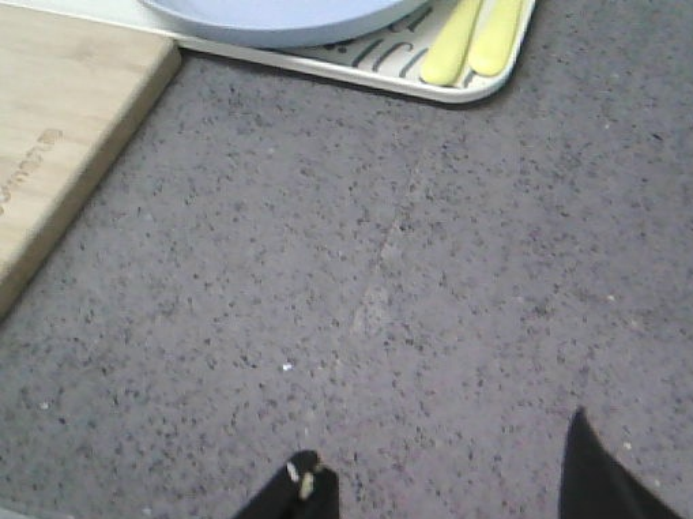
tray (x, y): (410,75)
